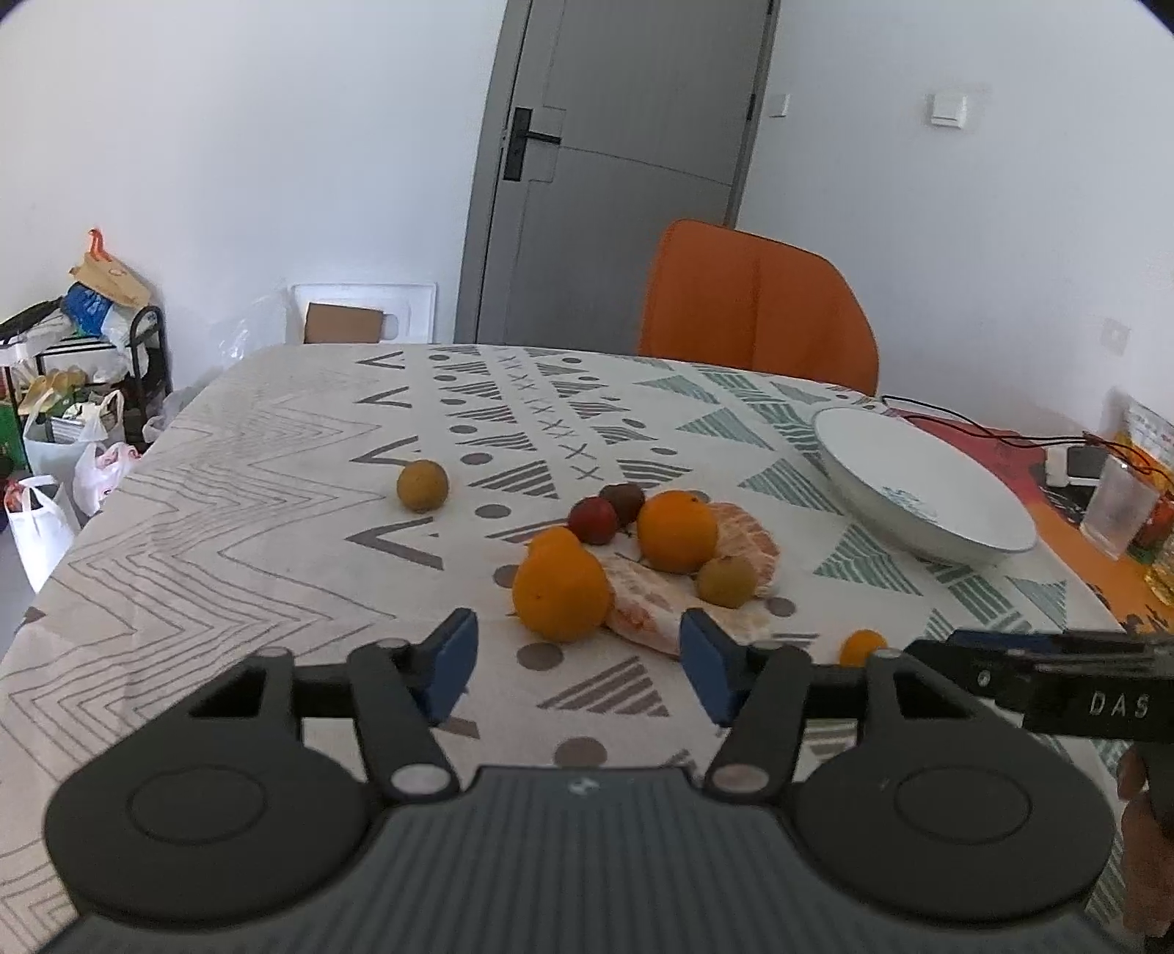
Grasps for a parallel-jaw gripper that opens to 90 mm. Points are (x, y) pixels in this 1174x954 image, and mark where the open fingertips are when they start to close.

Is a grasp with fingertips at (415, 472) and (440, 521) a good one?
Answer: Yes

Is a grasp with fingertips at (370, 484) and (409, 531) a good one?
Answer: No

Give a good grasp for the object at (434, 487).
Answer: [[395, 477], [444, 520]]

